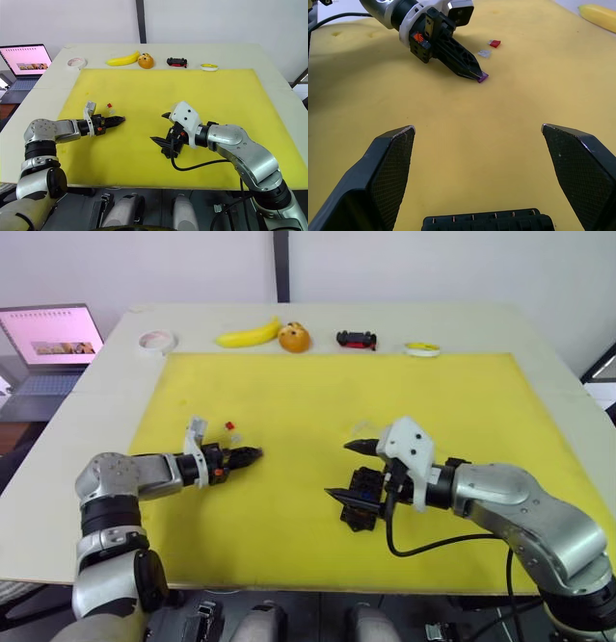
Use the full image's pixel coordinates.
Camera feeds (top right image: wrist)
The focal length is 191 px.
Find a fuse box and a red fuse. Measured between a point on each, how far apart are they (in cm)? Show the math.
Fuse box: at (487, 222), depth ≈ 13.0 cm
Red fuse: at (494, 43), depth ≈ 31.6 cm
Offset in the image plane ≈ 19.6 cm
Depth offset = 31.6 - 13.0 = 18.6 cm
Total distance = sqrt(offset in the image plane^2 + depth offset^2) = sqrt(19.6^2 + 18.6^2) = 27.0 cm
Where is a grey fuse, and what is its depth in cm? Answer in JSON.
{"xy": [484, 54], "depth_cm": 29.7}
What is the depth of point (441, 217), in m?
0.134
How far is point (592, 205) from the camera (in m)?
0.066
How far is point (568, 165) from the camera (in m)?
0.080
